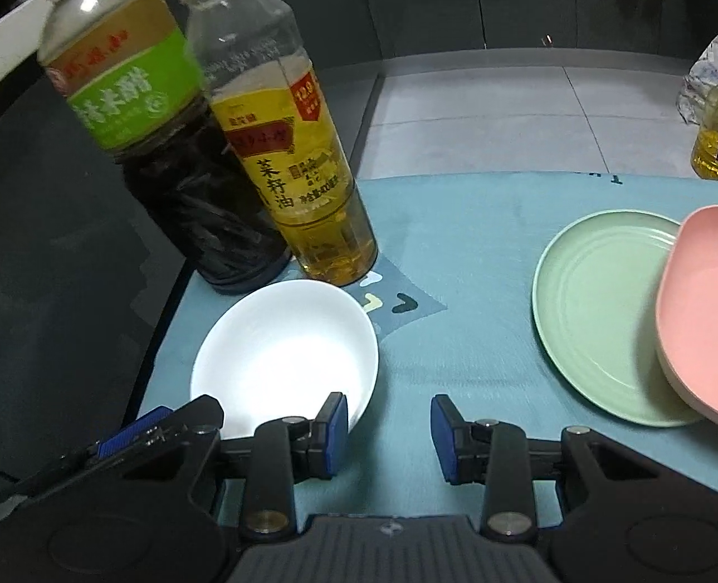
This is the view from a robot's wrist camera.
**Tell me which of pixel 388,445 and pixel 348,230 is more distant from the lens.**
pixel 348,230

**Between pixel 118,34 and pixel 644,317, what's the distance, in centimetres? Leave out the unit.**
31.4

**If you measured from the camera, how much farther would pixel 644,317 be than pixel 118,34, in centimetres? Leave out the unit.**
5.6

**Does the gap between the lens and pixel 416,509 exceed 40 cm?**
no

**Depth-wise, which is further back, pixel 241,577 or pixel 652,386?**
pixel 652,386

**So how far is pixel 416,509 from pixel 652,386, in centimetres? Leave out the unit.**
13.9

